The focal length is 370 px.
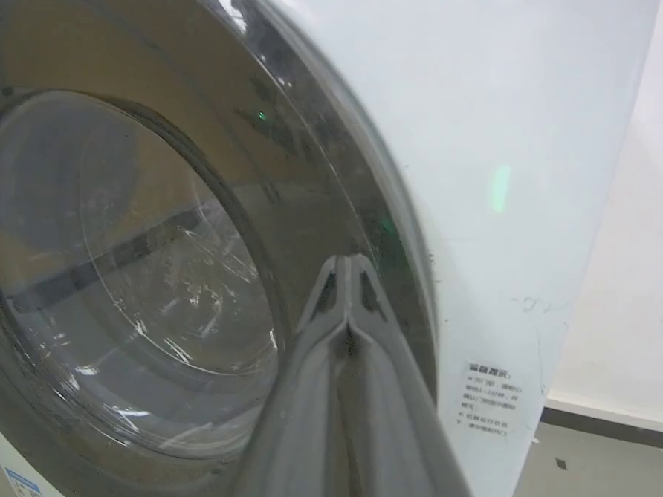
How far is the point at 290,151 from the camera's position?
150 mm

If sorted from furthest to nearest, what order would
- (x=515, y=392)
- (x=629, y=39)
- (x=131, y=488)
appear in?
(x=131, y=488), (x=515, y=392), (x=629, y=39)

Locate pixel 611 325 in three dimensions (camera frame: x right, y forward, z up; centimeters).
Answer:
(51.7, 64.8, -14.2)

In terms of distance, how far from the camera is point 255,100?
14.8 centimetres

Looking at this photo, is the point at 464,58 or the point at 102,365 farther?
the point at 102,365

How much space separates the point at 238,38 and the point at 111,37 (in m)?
0.071

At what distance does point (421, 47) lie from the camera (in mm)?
162

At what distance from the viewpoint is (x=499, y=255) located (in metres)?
0.182

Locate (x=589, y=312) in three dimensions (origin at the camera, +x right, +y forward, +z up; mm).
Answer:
(478, 653, -119)

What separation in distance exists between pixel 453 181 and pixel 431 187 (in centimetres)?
1.1

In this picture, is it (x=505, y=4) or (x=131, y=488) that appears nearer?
(x=505, y=4)

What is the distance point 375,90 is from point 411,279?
92 mm

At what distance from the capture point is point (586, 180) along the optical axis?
0.518 ft

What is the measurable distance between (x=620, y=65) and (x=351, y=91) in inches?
4.45

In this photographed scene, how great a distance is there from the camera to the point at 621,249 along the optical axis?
23.58 inches

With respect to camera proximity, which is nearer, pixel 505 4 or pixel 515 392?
pixel 505 4

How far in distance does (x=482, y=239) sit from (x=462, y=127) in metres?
0.056

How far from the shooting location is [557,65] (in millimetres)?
147

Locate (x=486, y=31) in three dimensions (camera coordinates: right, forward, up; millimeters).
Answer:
(66, 152, 93)

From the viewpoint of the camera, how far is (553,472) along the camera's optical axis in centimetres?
65.9

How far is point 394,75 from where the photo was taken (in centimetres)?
16.9

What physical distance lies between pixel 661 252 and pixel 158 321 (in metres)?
0.757

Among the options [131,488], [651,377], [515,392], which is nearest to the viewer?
[515,392]
